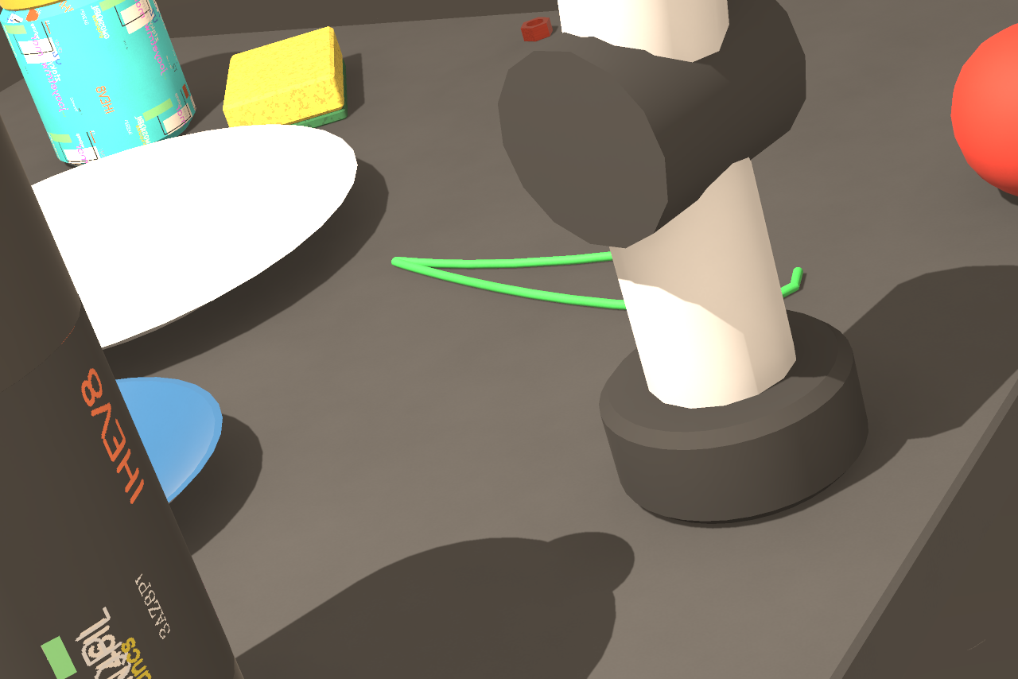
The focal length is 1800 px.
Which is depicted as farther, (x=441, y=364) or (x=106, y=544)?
(x=441, y=364)

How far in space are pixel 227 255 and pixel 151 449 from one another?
0.619 feet

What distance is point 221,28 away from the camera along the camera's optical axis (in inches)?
165.72

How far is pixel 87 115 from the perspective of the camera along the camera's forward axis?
1050 millimetres

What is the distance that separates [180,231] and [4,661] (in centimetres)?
50.5

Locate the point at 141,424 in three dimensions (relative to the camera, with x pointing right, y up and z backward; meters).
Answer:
(-0.147, -0.034, -0.722)

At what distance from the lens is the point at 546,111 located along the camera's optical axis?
0.526m

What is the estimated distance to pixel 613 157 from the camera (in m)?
0.516

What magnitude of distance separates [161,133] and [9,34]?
0.103 m

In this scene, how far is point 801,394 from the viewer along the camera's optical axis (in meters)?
0.558

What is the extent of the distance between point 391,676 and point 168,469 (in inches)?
7.11

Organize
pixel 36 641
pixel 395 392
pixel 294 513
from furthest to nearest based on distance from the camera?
pixel 395 392 → pixel 294 513 → pixel 36 641

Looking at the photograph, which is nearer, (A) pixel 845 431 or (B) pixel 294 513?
(A) pixel 845 431

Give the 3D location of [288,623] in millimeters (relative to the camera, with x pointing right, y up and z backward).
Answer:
(-72, -93, -589)

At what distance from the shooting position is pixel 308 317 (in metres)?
0.798

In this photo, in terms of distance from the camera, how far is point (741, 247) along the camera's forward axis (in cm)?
54.6

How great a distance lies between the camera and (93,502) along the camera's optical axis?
44.5cm

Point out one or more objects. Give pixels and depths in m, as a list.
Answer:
- nut [536,29]: 1.051 m
